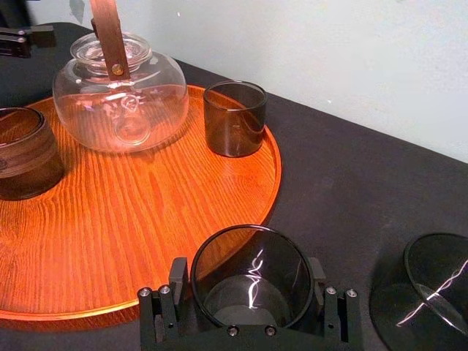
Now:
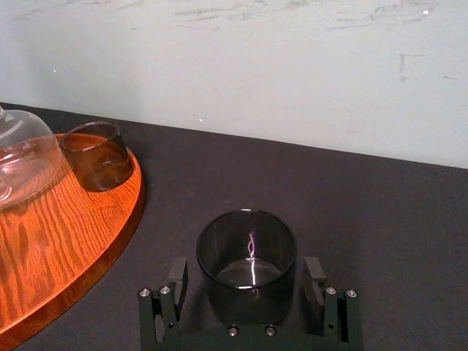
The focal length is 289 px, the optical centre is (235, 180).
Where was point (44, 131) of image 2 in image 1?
[179, 80]
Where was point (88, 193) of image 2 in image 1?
[215, 156]
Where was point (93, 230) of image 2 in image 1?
[229, 200]
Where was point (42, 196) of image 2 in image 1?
[167, 147]
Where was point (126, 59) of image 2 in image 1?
[267, 17]
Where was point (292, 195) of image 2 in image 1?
[450, 217]
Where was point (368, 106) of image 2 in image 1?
out of view
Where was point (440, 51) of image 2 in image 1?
out of view
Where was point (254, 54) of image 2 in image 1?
[437, 41]
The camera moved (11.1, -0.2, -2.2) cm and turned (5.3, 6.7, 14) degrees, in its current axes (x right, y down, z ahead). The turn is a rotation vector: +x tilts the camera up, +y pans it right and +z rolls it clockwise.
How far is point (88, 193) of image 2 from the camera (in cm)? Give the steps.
Same point in image 1: (215, 156)
Lens distortion: small
Without the rotation = (215, 156) rotated by (-5.3, -6.7, -14) degrees = (179, 192)
Shift in x = 179 − 88 = 91 px
Pixels from centre = 179 − 235 = -56 px
Depth = (focal length × move right − pixels from centre × move ahead) / shift = (289 × 11.1 − (-56) × (-2.2)) / 91 = (3207.9 − 123.2) / 91 = 3084.7 / 91 = 33.9 cm
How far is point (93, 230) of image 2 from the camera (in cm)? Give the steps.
Same point in image 1: (229, 200)
Lens distortion: small
Without the rotation = (229, 200) rotated by (-5.3, -6.7, -14) degrees = (203, 232)
Shift in x = 203 − 93 = 110 px
Pixels from centre = 203 − 235 = -32 px
Depth = (focal length × move right − pixels from centre × move ahead) / shift = (289 × 11.1 − (-32) × (-2.2)) / 110 = (3207.9 − 70.4) / 110 = 3137.5 / 110 = 28.5 cm
